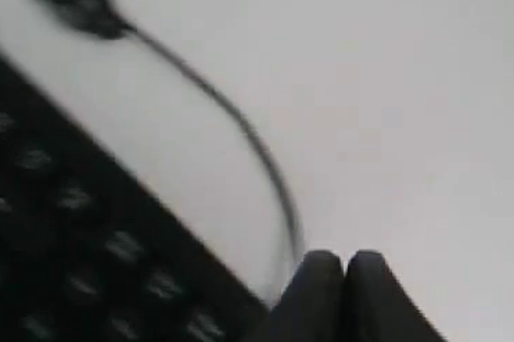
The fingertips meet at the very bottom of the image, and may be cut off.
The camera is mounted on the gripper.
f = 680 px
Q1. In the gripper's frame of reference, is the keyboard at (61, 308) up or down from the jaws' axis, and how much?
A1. down 58 millimeters

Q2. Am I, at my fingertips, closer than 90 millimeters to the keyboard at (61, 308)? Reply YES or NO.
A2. NO

